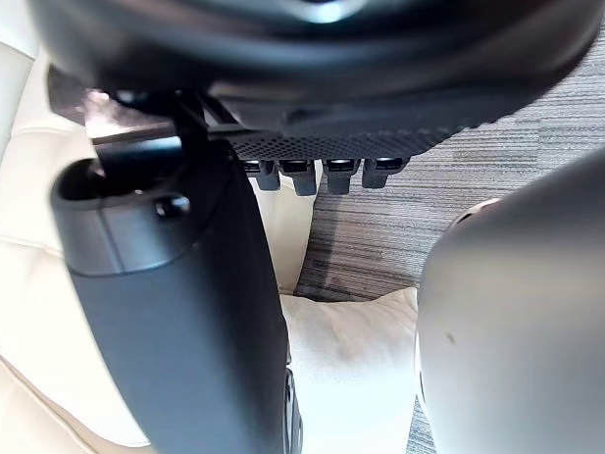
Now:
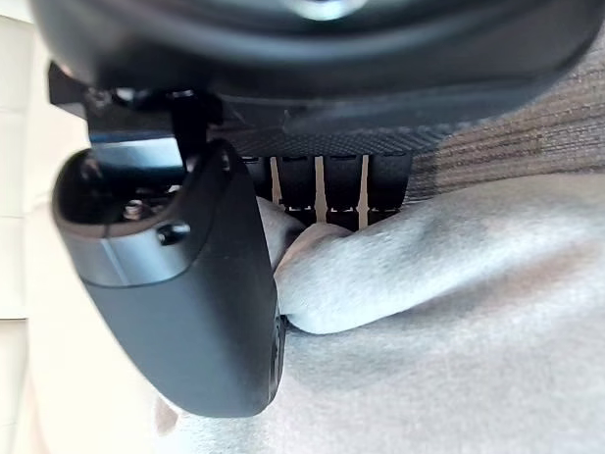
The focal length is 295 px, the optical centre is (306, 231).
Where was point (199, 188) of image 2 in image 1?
on the gripper
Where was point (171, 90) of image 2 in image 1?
on the gripper
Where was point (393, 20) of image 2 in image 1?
on the gripper
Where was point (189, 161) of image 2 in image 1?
on the gripper
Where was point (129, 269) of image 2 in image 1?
on the gripper
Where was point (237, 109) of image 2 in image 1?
on the gripper
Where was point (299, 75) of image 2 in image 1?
on the gripper
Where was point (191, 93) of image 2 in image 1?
on the gripper
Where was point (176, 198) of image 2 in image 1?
on the gripper
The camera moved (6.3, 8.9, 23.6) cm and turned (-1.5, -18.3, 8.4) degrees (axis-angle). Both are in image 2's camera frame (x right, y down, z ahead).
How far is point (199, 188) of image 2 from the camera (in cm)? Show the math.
In image 1: it moves with the camera, so can't triangulate
Estimated depth ≈ 4.9 cm
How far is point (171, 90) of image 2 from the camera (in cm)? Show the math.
In image 1: it moves with the camera, so can't triangulate
Estimated depth ≈ 5.0 cm
